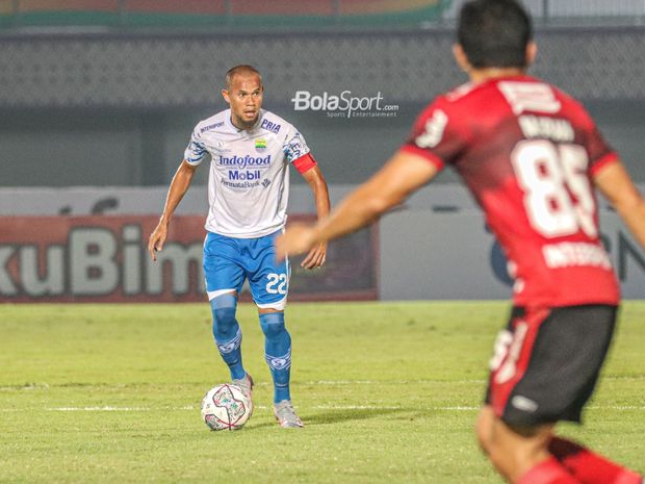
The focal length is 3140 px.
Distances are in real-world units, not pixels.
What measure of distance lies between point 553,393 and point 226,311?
10.3 meters

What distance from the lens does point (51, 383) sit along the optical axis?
27276 mm

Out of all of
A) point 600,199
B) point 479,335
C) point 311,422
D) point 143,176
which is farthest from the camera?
point 143,176

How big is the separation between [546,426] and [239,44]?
54192 mm

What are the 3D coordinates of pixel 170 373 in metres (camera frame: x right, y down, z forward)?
(-1.42, 1.22, 29.14)

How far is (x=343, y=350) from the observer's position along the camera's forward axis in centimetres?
3394

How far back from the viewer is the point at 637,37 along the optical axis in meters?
62.9

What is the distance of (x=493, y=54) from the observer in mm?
9900

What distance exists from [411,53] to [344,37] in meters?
1.46

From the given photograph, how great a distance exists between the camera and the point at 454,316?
43536 millimetres

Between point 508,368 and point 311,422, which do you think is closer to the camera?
point 508,368

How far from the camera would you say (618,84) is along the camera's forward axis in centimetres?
6380

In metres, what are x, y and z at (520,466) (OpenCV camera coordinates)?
(0.60, 0.69, 9.58)

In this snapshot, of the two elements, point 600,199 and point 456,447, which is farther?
point 600,199

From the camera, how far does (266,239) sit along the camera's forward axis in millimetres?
20046

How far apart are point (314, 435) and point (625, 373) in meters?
10.6

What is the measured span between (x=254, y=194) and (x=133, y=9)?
1727 inches

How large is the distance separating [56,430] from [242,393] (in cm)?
119

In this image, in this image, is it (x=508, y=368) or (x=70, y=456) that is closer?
(x=508, y=368)

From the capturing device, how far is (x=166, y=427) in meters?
19.5

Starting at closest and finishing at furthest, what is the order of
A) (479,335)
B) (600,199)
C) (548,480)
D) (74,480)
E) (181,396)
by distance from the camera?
(548,480) → (74,480) → (181,396) → (479,335) → (600,199)

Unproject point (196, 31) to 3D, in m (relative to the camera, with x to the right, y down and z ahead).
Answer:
(-2.55, -4.24, 63.31)

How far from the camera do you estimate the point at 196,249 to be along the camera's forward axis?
153 ft
